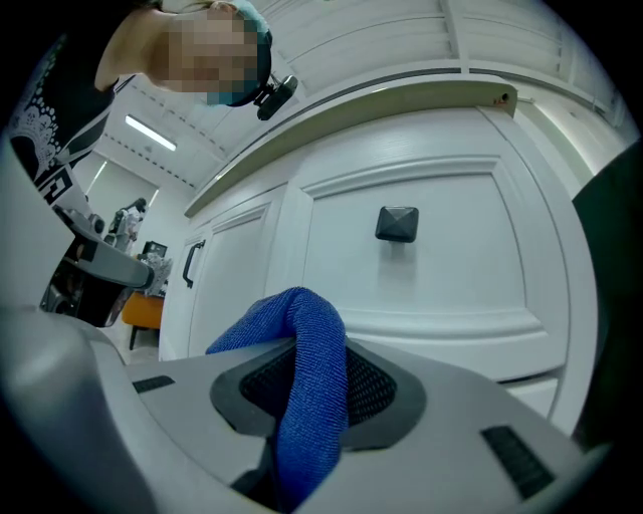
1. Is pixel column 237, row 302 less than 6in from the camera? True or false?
False
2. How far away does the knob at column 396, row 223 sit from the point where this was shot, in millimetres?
105mm
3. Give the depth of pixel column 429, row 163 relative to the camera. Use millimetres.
114mm
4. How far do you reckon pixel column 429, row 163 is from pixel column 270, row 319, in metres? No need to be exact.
0.20m
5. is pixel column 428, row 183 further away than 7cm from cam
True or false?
True
